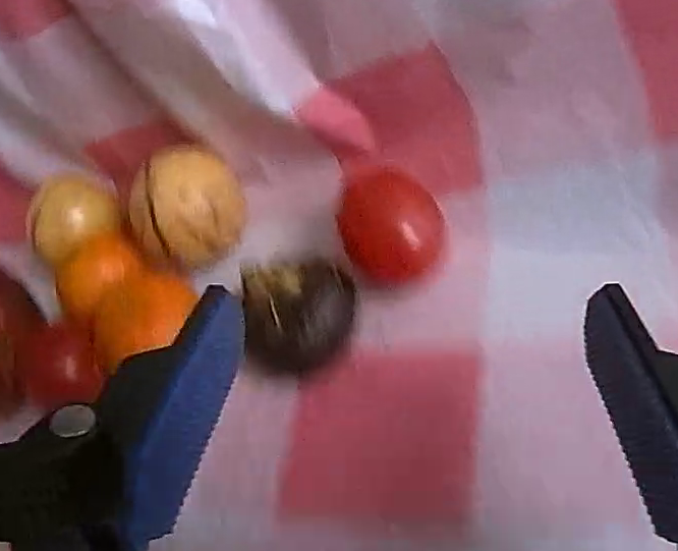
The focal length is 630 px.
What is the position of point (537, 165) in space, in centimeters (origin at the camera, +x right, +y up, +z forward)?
(6.3, 3.4, 19.1)

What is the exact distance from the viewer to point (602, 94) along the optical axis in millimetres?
174

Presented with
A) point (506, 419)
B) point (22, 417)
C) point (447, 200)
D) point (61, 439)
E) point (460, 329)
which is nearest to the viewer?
point (61, 439)

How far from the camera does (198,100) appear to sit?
0.22 meters

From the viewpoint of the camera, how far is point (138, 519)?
0.249 ft

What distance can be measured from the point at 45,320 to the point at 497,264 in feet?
0.58

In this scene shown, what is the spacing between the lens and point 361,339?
7.83 inches

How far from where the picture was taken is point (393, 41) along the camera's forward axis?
0.19 m

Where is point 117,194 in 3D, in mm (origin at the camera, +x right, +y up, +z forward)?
(-102, 34, 276)

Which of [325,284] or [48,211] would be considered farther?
[48,211]

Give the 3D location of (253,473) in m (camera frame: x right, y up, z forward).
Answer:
(-0.026, -0.061, 0.184)

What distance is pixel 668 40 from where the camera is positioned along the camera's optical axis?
155 mm

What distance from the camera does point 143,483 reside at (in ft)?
0.26

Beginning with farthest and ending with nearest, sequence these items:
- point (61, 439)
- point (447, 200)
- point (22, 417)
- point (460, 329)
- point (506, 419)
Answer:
1. point (22, 417)
2. point (447, 200)
3. point (460, 329)
4. point (506, 419)
5. point (61, 439)

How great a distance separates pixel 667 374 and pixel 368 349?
0.12 m

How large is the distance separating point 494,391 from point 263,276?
0.252 feet

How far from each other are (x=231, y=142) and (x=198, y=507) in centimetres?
13.5

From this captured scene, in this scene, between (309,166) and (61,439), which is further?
(309,166)

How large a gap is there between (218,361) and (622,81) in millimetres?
141

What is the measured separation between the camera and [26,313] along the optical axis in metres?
0.23

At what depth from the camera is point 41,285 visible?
28.9 cm

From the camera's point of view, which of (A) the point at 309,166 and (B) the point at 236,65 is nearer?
(B) the point at 236,65

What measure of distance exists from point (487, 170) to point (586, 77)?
46mm
